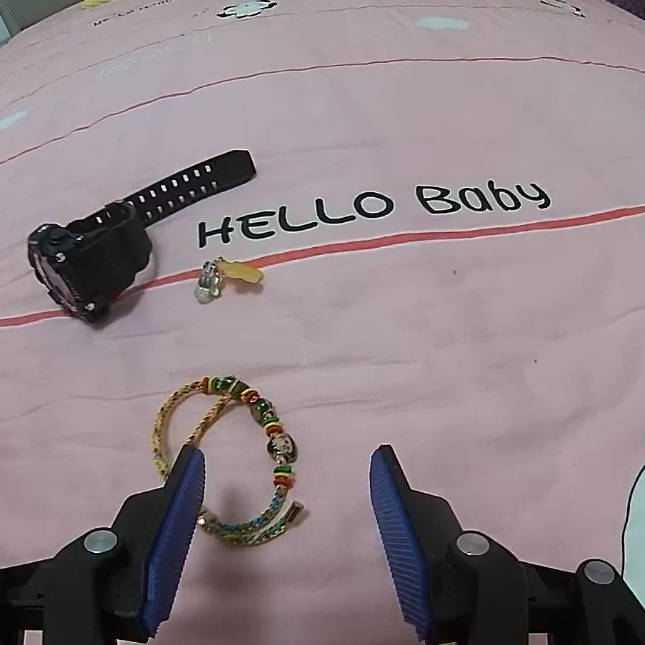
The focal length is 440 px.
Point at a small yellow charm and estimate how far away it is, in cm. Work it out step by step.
Pixel: (231, 268)
Endpoints: (216, 265), (262, 277)
Apparent span = √((262 − 216)² + (277 − 265)²) = 48 px
Physical span ≈ 2.2 cm
Distance = focal length × physical span ÷ apparent span = 440 × 2.2 ÷ 48 = 20.2 cm
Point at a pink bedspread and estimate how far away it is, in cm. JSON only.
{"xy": [528, 236], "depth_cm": 19.3}
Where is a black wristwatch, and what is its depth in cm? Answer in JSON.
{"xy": [88, 262], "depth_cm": 18.3}
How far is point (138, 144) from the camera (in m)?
0.30
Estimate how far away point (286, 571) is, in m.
0.13
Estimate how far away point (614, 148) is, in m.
0.23
